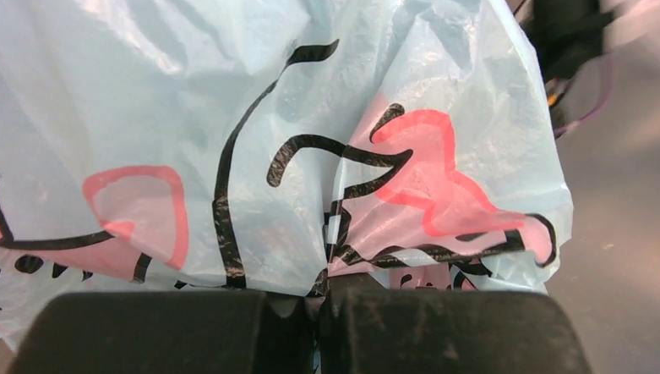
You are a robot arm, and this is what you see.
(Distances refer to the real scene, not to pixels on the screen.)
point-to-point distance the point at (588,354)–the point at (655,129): 356 mm
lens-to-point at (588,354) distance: 434 mm
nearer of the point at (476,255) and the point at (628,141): the point at (476,255)
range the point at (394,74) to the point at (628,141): 603 mm
